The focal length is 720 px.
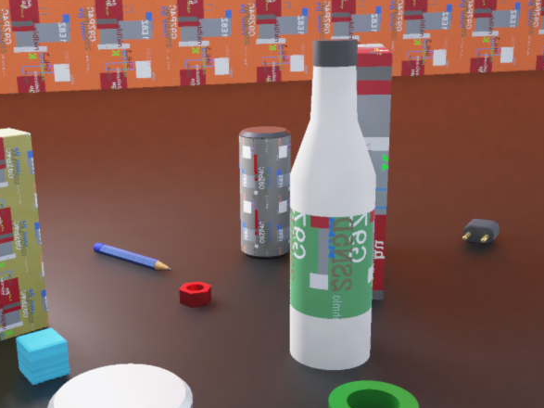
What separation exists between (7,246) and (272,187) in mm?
281

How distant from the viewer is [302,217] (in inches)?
19.76

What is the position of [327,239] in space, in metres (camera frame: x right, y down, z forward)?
(0.038, 0.025, 0.496)

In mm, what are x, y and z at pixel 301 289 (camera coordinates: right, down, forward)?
(21, 62, 516)

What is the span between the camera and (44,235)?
0.84 meters

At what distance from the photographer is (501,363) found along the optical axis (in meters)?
0.53

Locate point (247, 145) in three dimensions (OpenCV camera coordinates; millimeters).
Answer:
(-24, -60, 726)

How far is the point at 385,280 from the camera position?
697 mm

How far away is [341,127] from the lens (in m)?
0.49

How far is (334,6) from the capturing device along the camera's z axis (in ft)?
8.98

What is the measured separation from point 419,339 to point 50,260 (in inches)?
15.78

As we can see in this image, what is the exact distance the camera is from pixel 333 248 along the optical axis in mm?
497

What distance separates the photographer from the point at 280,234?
749 mm

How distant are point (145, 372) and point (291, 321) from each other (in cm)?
13.4

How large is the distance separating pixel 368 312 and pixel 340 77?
0.560ft

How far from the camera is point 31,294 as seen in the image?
0.57m
